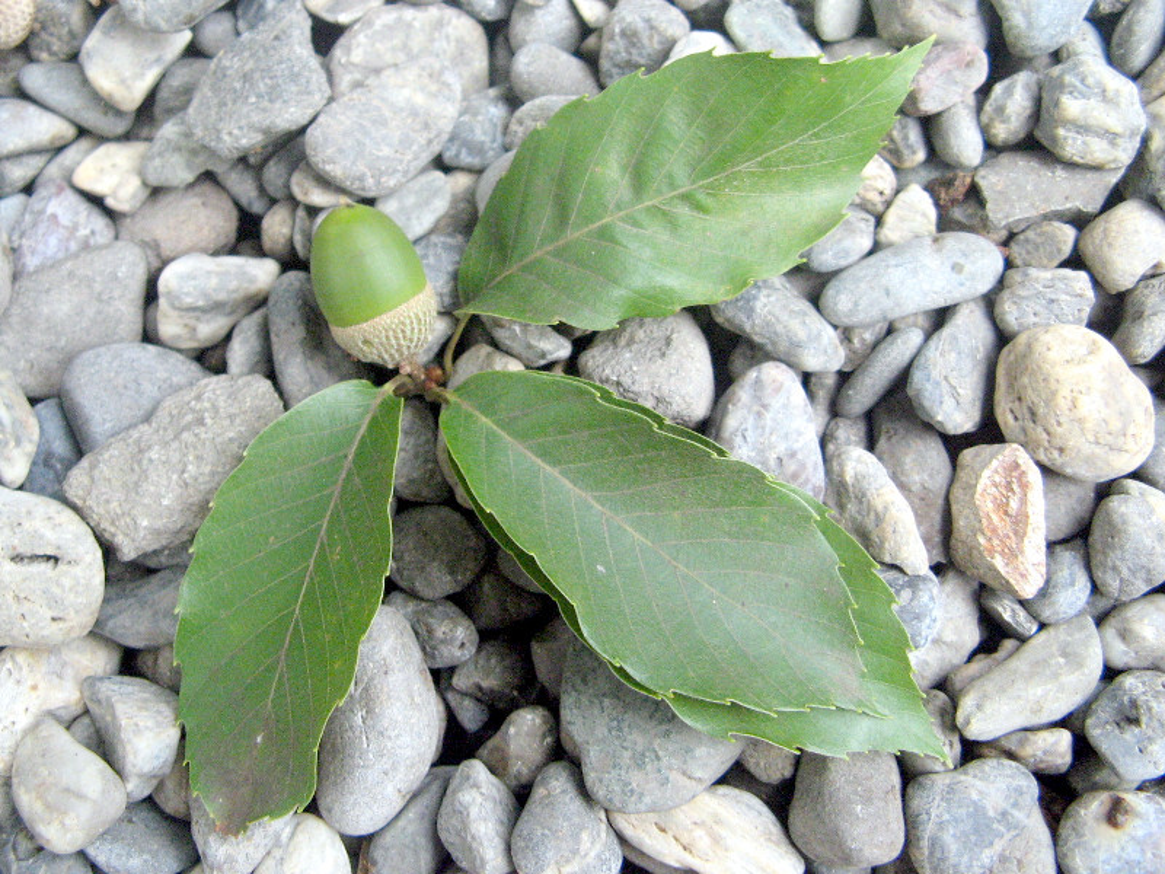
A gripper closing on the green leaf at pixel x=680, y=187 needs an opening of about 3 cm.
Based on the photo, the length of the pebble at pixel x=377, y=731 is estimated at 3 cm.
The true length of the green leaf at pixel x=680, y=187, not its pixel size, is 7 cm.
The z-distance from the camera to the green leaf at pixel x=680, y=187 is 17 cm.
From the viewpoint of this photo, the acorn at pixel x=372, y=286 is 16 cm away.
The real-world distance between the pebble at pixel x=377, y=731 and the green leaf at pixel x=680, y=187 is approximately 9 cm.
